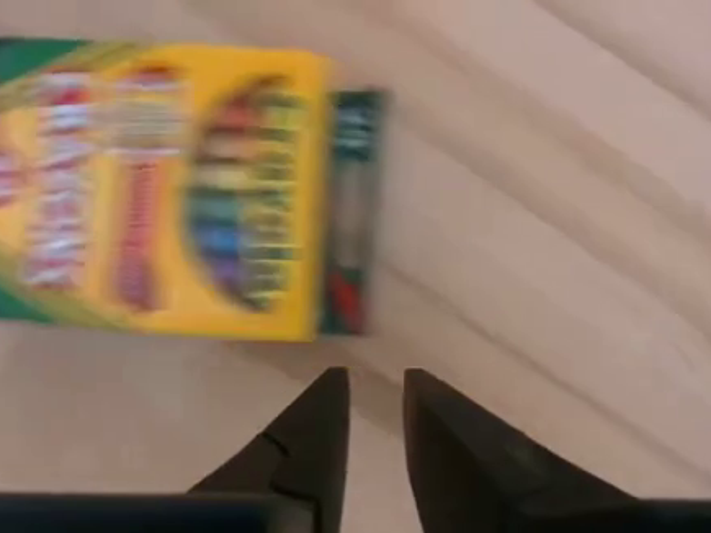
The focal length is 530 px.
Question: If I wanted my jaws lined up with the green-and-yellow crayon box @ (134, 195), how far would I slide sideways? (in cm)
Answer: left by 5.9

Question: Compute the distance along the gripper's forward axis from the finger tips to the green-and-yellow crayon box @ (134, 195). (in cm) Number only.
Answer: 3.4

